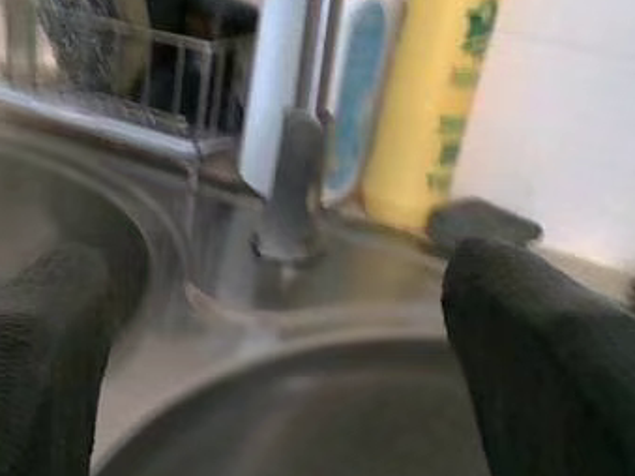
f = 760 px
Of point (594, 413) and point (431, 100), which is a longer way from the camera?

Point (431, 100)

How far into the scene is point (193, 394), counting from the camera? Roughly is fine.

11 inches

Answer this for the image: point (502, 317) closer to the camera than point (182, 400)? Yes or no?

Yes

Which one is farther, camera-wise: point (17, 420) or point (38, 216)?

Point (38, 216)

Compute the norm of the vector from point (594, 413) to point (193, 394). Roughly is fine.

9 inches

How distant is point (17, 420) from point (502, 317)? Roughly is fine.

2 inches

